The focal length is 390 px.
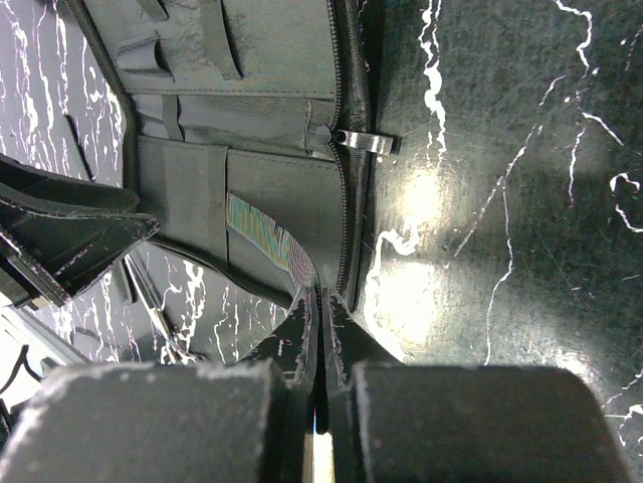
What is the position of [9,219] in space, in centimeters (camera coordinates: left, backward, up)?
(18.2, -22.4, 1.5)

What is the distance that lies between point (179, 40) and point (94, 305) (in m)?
0.331

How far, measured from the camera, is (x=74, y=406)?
3.2 centimetres

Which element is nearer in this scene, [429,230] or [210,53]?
[429,230]

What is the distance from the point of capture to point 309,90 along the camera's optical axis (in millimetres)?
195

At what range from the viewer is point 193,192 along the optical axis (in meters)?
0.277

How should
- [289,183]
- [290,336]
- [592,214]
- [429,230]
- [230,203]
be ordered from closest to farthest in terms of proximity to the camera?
1. [290,336]
2. [592,214]
3. [429,230]
4. [289,183]
5. [230,203]

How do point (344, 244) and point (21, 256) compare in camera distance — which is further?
point (21, 256)

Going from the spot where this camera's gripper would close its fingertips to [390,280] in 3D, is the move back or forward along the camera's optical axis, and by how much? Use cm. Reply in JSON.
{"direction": "forward", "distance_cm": 5.4}

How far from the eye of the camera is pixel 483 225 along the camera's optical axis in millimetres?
170

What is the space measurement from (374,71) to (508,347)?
0.464 ft

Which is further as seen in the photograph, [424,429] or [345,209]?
[345,209]

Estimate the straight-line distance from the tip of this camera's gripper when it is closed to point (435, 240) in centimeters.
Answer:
6.8

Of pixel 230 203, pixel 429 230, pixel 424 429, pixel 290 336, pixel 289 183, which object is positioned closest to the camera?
pixel 424 429

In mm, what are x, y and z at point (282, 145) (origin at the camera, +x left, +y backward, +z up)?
(24, -218, 55)

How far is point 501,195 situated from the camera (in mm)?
164

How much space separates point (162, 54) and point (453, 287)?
8.83 inches

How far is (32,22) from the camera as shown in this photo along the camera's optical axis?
40.4cm

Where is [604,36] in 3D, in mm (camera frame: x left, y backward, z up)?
(-96, -134, 72)

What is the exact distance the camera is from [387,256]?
202mm

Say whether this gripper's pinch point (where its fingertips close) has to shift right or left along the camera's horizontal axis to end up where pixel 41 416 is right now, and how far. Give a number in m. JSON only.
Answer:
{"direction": "left", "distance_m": 0.021}

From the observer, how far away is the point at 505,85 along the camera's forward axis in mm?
155

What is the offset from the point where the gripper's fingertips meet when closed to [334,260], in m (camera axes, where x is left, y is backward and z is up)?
(-0.006, -0.060, 0.012)

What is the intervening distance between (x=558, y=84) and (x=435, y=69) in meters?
0.049

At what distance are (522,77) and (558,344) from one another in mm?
108

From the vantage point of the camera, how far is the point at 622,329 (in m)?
0.147

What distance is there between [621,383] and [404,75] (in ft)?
0.509
